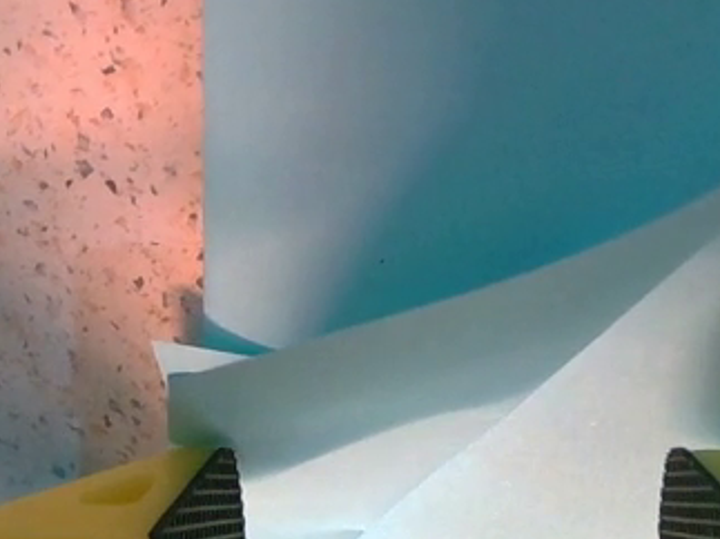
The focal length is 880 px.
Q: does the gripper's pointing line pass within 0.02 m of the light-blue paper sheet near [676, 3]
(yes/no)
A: No
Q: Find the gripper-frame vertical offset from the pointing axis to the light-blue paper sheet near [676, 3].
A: Up 0.049 m
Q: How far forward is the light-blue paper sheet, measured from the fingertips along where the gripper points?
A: Approximately 0.016 m
